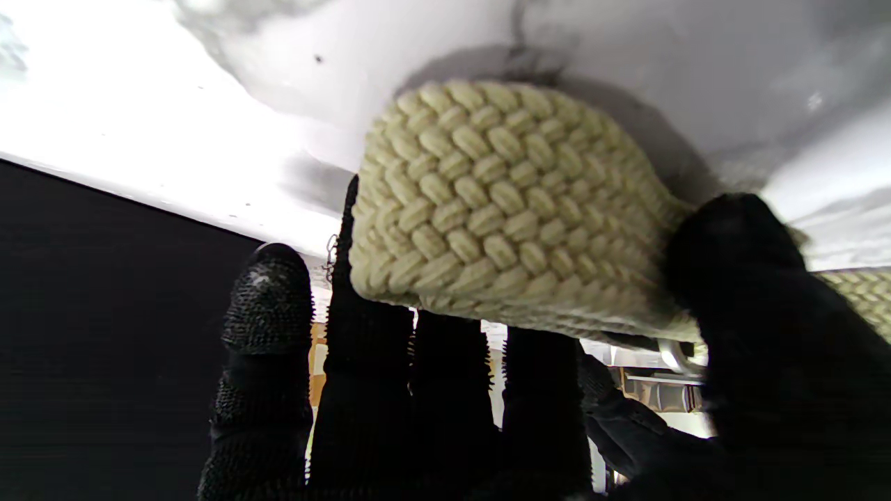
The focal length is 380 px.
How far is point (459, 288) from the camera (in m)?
0.060
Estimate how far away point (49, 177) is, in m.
0.120
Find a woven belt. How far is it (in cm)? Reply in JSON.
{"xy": [501, 202], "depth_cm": 5.9}
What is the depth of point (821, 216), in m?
0.101
